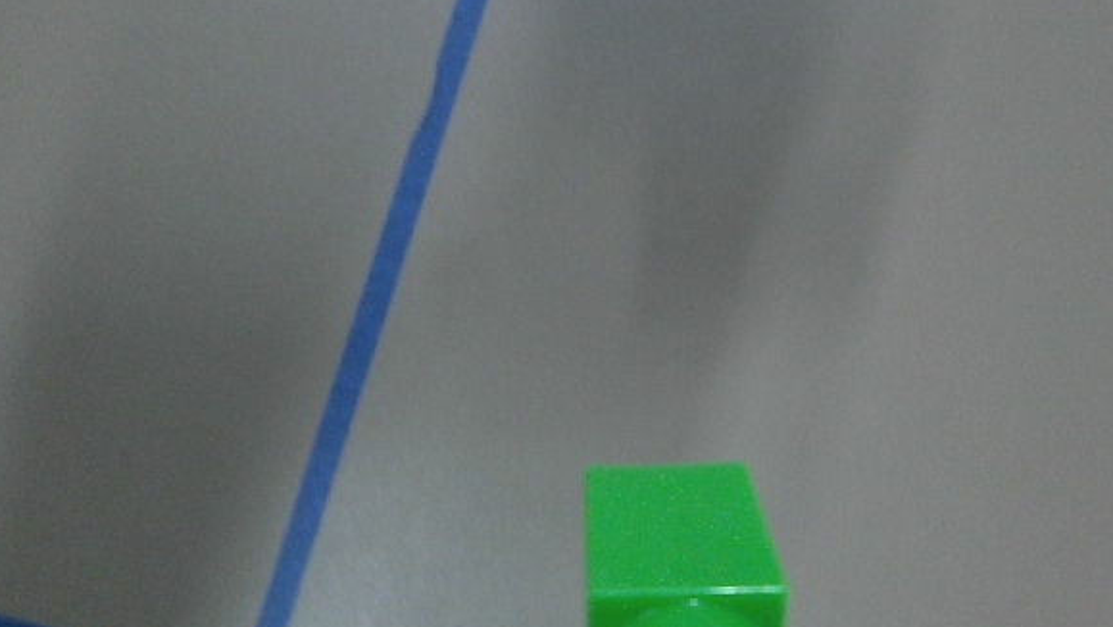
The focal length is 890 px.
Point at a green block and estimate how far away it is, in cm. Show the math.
Position in the image: (689, 593)
Endpoints: (589, 600), (785, 597)
Apparent span = sqrt((785 - 589)^2 + (600 - 597)^2) = 196 px
Actual span ≈ 2.8 cm
Depth = focal length * actual span / apparent span = 890 * 2.8 / 196 = 12.7 cm
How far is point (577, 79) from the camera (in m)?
0.309
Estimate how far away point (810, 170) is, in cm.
32.0
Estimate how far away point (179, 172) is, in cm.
29.3
